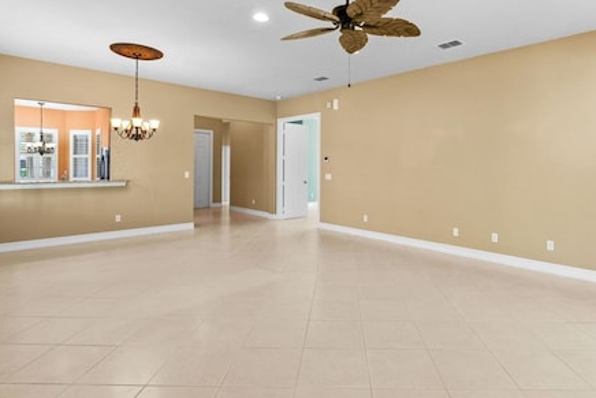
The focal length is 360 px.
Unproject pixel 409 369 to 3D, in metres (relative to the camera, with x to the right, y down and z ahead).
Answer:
(0.73, 1.09, 2.37)

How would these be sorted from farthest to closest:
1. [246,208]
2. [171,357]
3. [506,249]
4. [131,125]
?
[246,208], [131,125], [506,249], [171,357]

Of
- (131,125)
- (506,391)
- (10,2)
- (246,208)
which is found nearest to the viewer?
(506,391)

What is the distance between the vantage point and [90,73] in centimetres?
643

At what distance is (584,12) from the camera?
3342 mm

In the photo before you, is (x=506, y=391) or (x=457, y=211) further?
(x=457, y=211)

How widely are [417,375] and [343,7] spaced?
262 cm

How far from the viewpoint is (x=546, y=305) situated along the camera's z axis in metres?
3.35

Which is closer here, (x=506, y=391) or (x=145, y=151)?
(x=506, y=391)

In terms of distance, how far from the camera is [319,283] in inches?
164

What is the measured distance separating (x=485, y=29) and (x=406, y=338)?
138 inches

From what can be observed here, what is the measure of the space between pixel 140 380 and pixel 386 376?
151 cm

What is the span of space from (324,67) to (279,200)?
401 centimetres

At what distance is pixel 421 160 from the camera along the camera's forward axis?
5766 mm

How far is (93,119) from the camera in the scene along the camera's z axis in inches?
335

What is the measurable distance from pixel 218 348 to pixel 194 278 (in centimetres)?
183

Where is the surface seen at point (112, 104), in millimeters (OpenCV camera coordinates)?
(-3212, -1693, 6673)

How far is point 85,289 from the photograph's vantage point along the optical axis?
4173 millimetres

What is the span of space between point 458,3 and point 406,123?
2736 millimetres

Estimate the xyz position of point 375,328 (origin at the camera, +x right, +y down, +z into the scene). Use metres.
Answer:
(0.65, 1.04, 2.99)

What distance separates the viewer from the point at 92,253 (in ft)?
19.0

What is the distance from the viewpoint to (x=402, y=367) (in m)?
2.41
